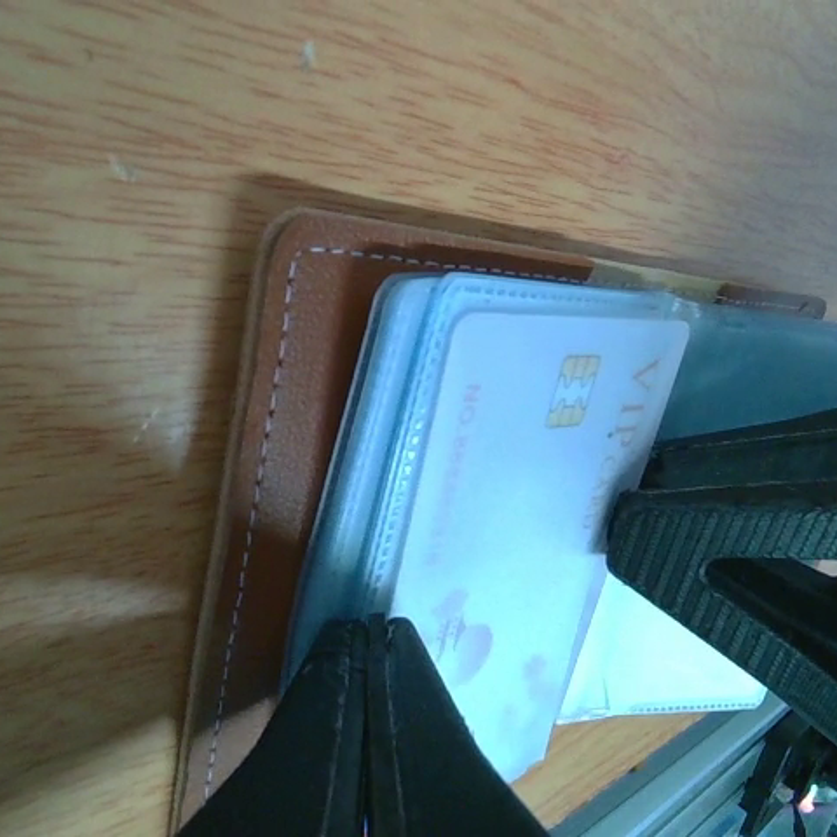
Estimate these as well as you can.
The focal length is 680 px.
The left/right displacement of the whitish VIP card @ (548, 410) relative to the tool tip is 3cm to the right.
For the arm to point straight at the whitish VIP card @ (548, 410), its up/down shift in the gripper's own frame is 3cm up.
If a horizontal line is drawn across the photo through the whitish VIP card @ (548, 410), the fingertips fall below it.
